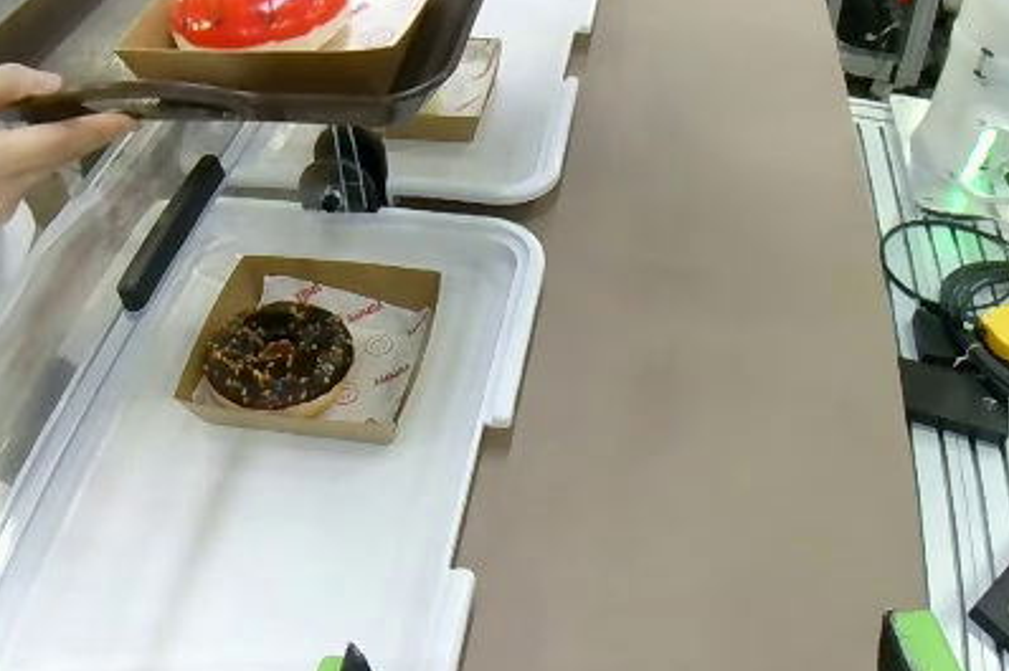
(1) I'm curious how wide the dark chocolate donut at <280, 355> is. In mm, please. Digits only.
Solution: 92
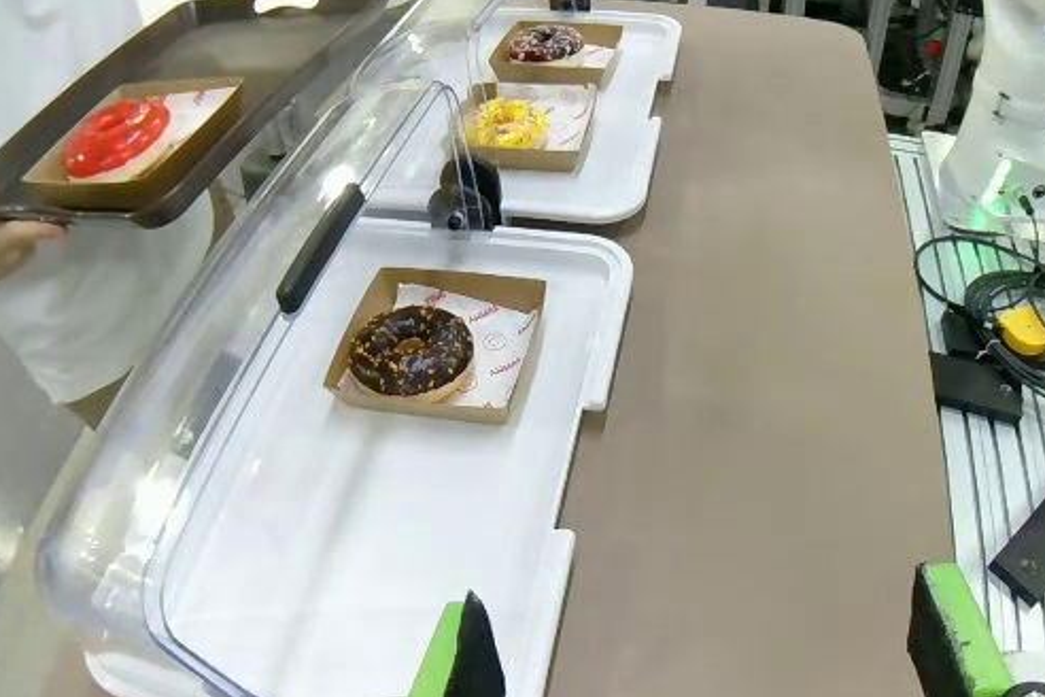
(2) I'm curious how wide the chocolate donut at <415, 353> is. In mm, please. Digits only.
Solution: 90
